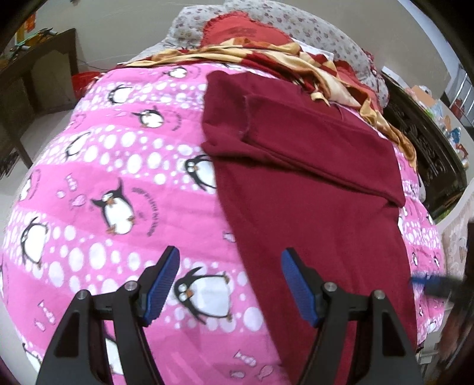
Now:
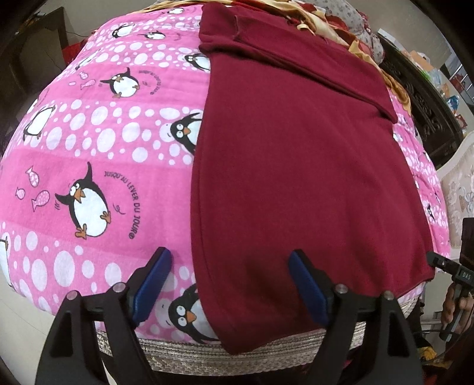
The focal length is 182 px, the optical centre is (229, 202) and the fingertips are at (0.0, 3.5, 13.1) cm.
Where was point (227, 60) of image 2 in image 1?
[233, 174]
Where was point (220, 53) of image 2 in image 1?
[225, 160]
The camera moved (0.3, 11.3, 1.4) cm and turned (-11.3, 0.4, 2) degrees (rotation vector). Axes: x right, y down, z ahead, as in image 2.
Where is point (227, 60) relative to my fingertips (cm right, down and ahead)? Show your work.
Same point in image 1: (233, 174)
Lens distortion: too large to triangulate
Estimated depth ≈ 18.6 cm
Right of the camera ≈ -0.2 cm
Down from the camera ≈ -18.8 cm
From the fingertips = (right, down, depth) - fingertips = (-0.2, -18.8, 18.6) - (0.0, 3.5, 13.1) = (-0.2, -22.3, 5.5) cm
Is that point where the fingertips would close? no
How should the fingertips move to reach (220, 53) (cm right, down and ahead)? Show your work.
Same point in image 1: (225, 160)
Lens distortion: too large to triangulate
Estimated depth ≈ 18.4 cm
Right of the camera ≈ -1.2 cm
Down from the camera ≈ -20.2 cm
From the fingertips = (right, down, depth) - fingertips = (-1.2, -20.2, 18.4) - (0.0, 3.5, 13.1) = (-1.2, -23.7, 5.3) cm
Is that point where the fingertips would close? no
